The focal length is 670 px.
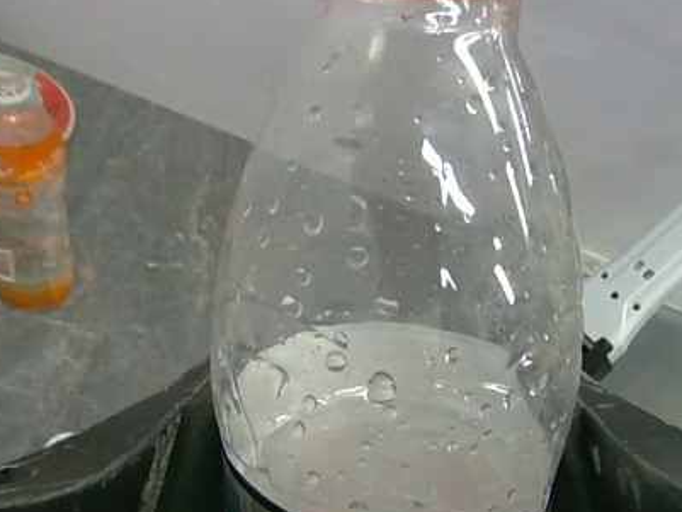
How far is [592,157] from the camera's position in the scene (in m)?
0.756

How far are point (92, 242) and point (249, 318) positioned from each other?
600 mm

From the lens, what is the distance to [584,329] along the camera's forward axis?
49.3cm

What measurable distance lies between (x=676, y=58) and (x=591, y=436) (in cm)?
68.7

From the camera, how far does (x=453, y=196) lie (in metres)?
0.084

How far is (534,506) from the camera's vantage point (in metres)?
0.091

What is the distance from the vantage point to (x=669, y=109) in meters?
0.695

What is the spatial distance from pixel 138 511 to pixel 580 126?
0.744 meters

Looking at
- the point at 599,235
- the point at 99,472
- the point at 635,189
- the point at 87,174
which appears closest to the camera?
the point at 99,472

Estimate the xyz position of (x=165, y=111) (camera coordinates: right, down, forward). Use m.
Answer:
(-0.208, -0.173, 0.815)

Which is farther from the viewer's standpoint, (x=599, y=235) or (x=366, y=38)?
(x=599, y=235)

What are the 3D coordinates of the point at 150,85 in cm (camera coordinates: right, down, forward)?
(-24.0, -21.5, 86.4)

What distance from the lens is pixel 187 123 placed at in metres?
0.811

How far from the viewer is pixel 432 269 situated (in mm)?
85

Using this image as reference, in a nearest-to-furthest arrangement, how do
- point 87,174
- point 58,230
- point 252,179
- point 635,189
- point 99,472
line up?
point 99,472 → point 252,179 → point 58,230 → point 87,174 → point 635,189

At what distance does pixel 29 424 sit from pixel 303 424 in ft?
1.629

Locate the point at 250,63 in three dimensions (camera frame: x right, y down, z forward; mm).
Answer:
(-106, -228, 804)

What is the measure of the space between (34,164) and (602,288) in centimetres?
42.1

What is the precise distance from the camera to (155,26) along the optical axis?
81.0 cm

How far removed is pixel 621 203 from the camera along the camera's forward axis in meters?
0.783

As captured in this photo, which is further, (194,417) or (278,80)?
(278,80)

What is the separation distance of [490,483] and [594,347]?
1.440 feet

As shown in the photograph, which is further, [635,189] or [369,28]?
[635,189]
